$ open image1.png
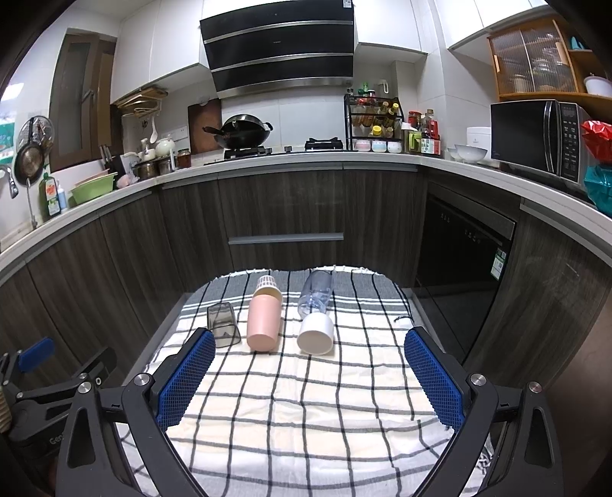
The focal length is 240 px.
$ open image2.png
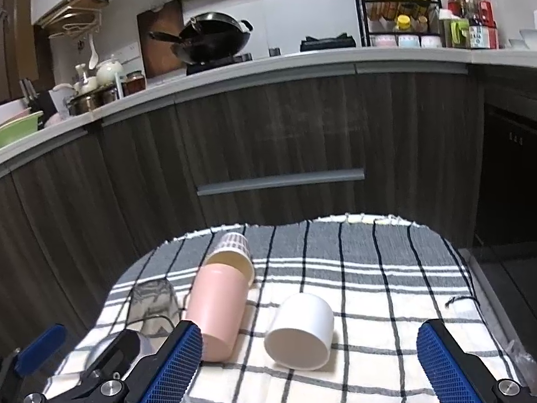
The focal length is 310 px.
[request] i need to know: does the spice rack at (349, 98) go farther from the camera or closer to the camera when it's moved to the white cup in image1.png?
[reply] closer
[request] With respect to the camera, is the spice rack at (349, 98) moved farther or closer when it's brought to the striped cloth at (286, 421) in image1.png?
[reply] closer
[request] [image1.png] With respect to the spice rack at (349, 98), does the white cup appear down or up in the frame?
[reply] down
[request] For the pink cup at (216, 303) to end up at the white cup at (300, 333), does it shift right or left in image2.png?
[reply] right
